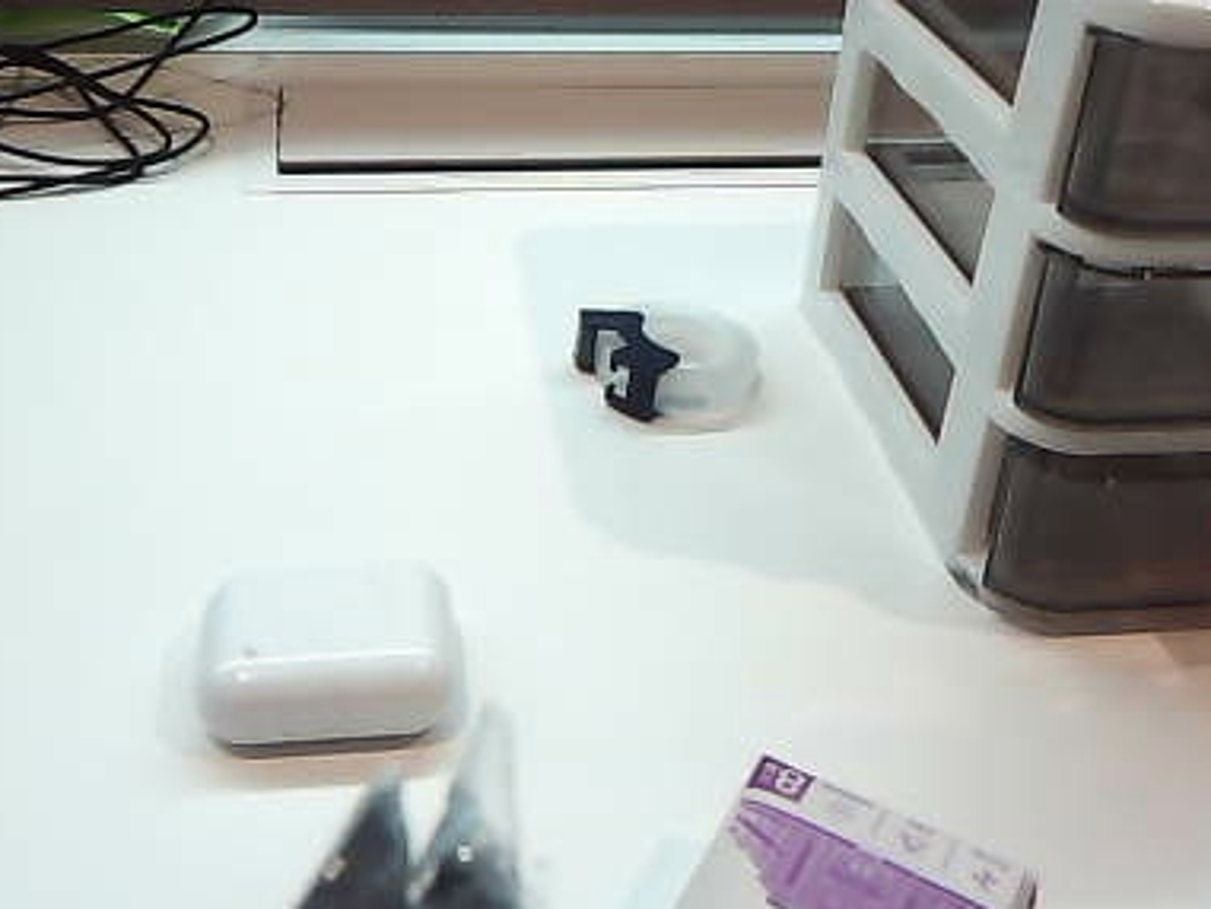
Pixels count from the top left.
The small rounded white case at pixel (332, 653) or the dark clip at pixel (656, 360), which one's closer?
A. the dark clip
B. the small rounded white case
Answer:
B
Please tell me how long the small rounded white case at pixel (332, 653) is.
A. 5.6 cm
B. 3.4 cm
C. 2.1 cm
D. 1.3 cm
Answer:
A
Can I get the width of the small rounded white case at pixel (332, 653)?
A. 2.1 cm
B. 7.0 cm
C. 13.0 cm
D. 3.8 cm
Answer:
D
